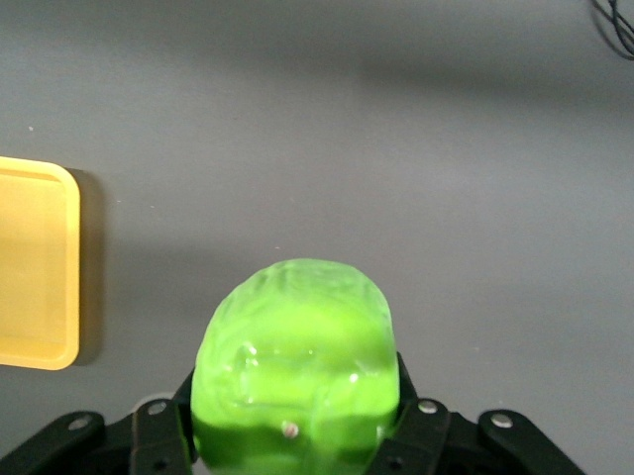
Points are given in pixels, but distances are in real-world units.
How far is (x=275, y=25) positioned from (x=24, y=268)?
444mm

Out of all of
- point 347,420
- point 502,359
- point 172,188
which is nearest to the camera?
point 347,420

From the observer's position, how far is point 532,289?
48.6cm

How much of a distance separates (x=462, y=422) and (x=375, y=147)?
1.261 ft

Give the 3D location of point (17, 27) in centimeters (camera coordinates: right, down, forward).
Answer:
(-35.1, -24.7, 44.3)

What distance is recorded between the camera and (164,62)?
44.6cm

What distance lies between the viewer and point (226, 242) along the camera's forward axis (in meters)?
0.483

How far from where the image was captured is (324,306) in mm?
127

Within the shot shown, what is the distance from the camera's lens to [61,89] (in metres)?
0.454

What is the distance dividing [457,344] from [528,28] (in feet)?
1.278

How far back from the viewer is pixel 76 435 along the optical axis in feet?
0.326

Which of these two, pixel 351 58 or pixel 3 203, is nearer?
pixel 351 58

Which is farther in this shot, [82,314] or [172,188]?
[82,314]

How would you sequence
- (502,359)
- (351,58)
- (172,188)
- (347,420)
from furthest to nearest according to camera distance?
(502,359) → (172,188) → (351,58) → (347,420)

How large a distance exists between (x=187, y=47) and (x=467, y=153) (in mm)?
352

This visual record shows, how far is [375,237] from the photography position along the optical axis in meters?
0.478

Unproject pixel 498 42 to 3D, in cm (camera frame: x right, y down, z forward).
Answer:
(20.5, -22.6, 43.4)

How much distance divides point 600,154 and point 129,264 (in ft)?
1.963

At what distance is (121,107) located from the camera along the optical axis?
456 millimetres

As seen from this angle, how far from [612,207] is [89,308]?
2.223ft

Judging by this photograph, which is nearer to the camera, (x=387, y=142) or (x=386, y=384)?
(x=386, y=384)

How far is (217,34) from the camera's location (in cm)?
43.9

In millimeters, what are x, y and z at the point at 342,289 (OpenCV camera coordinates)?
(8, 18, 136)
